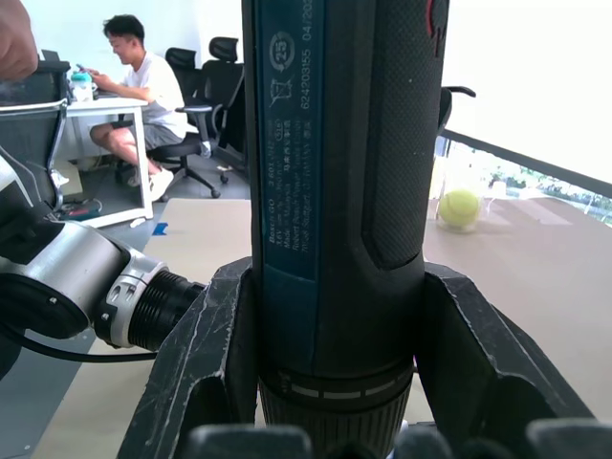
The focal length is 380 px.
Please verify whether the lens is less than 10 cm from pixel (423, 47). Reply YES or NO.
YES
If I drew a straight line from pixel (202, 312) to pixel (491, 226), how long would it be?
668 mm
